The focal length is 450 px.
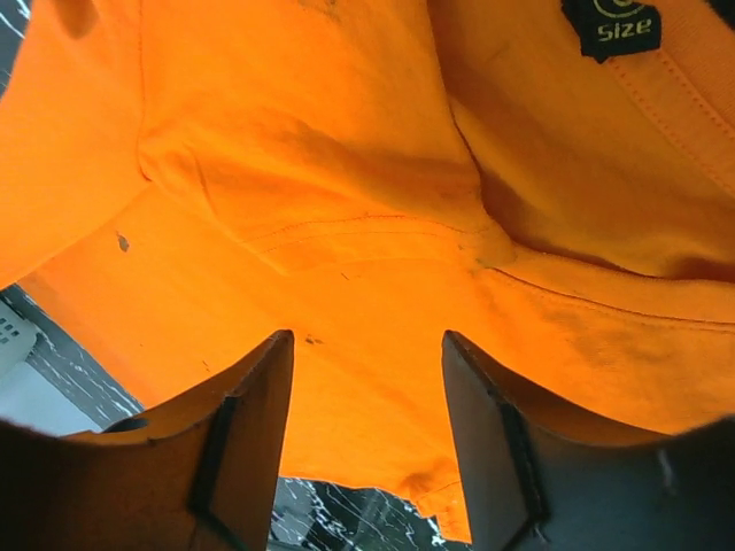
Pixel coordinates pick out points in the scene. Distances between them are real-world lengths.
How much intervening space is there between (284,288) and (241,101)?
3.97 inches

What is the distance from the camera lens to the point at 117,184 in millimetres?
244

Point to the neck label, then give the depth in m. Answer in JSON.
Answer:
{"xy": [611, 23], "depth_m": 0.097}

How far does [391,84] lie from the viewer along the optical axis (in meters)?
0.14

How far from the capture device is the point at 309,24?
0.14 metres

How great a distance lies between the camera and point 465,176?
0.479ft

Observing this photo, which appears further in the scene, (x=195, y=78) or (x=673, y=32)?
(x=195, y=78)

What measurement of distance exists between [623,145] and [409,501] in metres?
0.30

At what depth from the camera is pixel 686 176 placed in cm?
11.9

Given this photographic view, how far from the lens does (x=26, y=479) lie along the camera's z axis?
0.125 feet

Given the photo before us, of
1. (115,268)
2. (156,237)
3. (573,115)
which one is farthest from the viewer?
(115,268)

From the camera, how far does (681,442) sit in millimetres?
39

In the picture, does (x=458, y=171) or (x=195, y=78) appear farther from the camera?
(x=195, y=78)

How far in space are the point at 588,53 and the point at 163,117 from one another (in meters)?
0.18

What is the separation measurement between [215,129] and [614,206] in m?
0.16

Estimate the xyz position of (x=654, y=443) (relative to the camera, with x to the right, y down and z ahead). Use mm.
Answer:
(27, 15, 42)

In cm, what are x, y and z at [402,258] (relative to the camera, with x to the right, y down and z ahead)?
(1.3, -0.9, 18.6)

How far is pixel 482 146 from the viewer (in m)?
0.14
